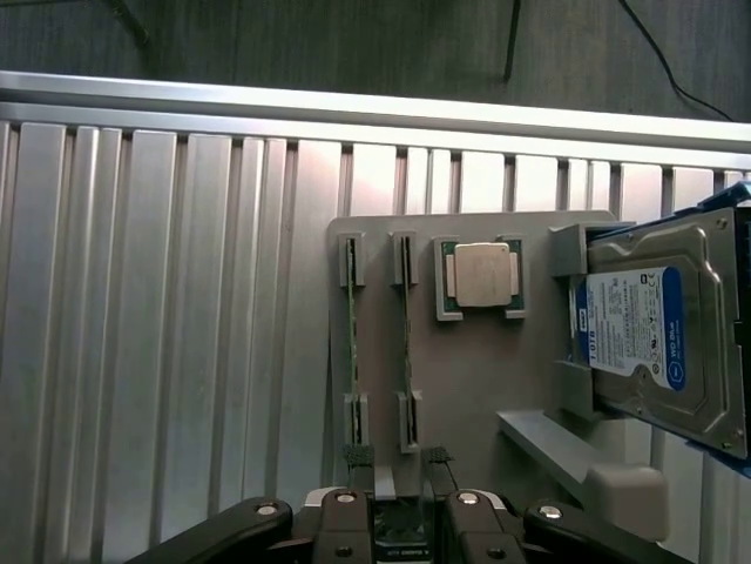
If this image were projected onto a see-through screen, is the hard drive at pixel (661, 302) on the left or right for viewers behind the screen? left
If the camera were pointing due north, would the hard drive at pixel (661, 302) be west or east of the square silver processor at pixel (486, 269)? east
